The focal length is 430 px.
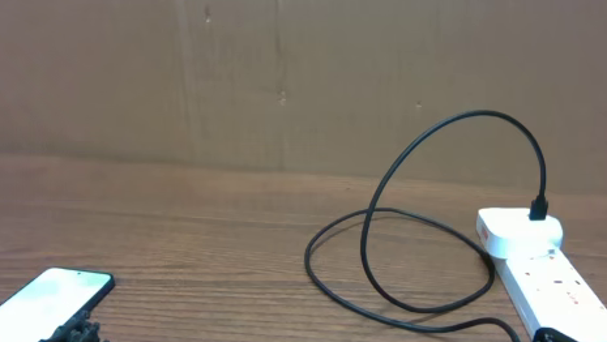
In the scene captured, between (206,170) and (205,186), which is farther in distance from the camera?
(206,170)

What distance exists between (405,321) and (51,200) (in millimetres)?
492

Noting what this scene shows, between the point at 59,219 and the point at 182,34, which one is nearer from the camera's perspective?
the point at 59,219

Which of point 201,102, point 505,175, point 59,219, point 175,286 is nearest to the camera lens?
point 175,286

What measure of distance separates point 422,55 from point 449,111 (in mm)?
85

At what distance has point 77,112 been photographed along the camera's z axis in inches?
27.81

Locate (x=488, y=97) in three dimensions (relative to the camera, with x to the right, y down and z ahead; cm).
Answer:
(24.6, -9.8, 55.5)

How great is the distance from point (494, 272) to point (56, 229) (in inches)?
19.41

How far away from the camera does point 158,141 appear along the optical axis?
691mm

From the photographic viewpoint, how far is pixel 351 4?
21.67 inches

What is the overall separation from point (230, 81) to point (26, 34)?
0.330m

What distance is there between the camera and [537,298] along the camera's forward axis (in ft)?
1.084

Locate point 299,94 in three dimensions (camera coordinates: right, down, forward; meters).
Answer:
(-0.004, -0.108, 0.610)

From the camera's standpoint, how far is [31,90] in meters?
0.711

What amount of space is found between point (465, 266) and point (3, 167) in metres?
0.710

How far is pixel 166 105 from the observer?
2.179 feet

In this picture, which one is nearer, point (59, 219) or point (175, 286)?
point (175, 286)

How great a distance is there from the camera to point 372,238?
18.62 inches

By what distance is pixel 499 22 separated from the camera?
520 mm

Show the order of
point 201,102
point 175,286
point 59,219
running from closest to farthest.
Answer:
1. point 175,286
2. point 59,219
3. point 201,102

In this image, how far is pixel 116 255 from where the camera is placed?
45.7cm

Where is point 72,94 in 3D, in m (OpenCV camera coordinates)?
(-0.367, -0.121, 0.696)

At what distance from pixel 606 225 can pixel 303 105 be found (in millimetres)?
419
